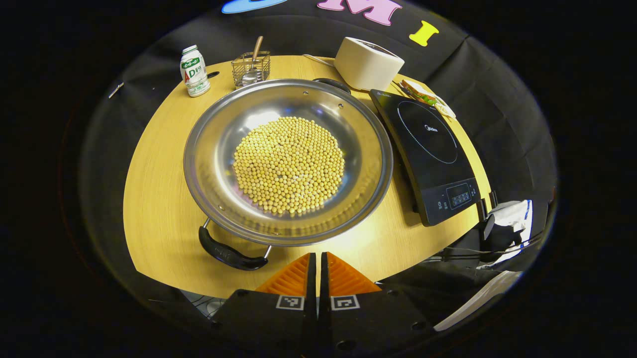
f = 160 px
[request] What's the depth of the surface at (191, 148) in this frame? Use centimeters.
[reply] 15.8 centimeters.
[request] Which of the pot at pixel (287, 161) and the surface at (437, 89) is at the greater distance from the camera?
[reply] The surface at (437, 89).
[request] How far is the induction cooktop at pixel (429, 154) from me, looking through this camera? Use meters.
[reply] 0.262 meters.
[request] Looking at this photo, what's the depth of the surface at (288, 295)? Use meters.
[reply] 0.064 meters.
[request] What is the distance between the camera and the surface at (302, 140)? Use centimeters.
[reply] 26.3 centimeters.
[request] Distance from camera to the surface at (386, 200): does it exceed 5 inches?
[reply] Yep.
